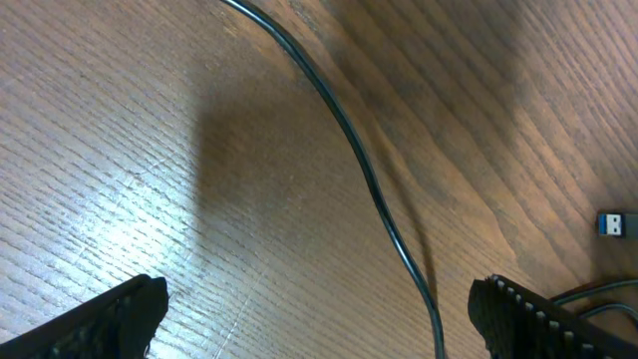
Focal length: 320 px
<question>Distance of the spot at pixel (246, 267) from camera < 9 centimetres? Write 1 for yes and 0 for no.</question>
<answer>0</answer>
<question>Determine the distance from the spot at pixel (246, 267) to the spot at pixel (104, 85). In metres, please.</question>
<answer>0.098 metres</answer>
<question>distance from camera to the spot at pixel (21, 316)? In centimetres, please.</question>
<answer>13.6 centimetres</answer>
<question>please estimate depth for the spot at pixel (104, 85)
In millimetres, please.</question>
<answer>128 millimetres</answer>
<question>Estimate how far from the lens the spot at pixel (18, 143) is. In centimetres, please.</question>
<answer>12.5 centimetres</answer>
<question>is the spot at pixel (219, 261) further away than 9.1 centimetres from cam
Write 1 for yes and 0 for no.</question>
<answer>1</answer>
